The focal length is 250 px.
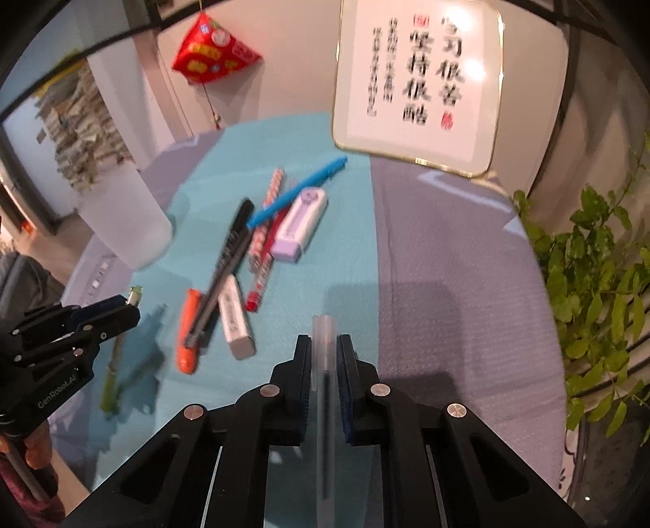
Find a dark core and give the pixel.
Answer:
(326, 426)

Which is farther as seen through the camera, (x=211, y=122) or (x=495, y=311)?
(x=211, y=122)

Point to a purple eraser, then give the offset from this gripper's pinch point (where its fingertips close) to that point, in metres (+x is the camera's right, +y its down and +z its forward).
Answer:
(301, 223), offset (-0.018, -0.079, 0.067)

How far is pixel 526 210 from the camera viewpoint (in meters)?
0.397

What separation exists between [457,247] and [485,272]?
3.1cm

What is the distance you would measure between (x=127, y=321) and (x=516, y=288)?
0.957ft

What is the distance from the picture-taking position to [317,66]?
1.386 ft

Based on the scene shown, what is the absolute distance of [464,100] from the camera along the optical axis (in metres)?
0.184

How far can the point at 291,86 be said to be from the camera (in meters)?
0.474

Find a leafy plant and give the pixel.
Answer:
(601, 284)

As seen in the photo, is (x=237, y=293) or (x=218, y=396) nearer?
(x=218, y=396)

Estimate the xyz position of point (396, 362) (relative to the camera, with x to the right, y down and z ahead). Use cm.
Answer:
(4.5, 5.2, 14.3)

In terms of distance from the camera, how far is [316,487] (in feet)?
0.347

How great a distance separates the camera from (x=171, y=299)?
0.625ft

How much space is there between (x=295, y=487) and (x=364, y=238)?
0.608 ft

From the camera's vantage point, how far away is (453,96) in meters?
0.188

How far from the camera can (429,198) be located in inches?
8.52

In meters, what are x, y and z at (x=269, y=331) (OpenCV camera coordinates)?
(-0.037, 0.037, 0.165)

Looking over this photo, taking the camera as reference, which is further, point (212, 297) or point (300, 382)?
point (212, 297)

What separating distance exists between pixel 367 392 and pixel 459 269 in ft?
0.450
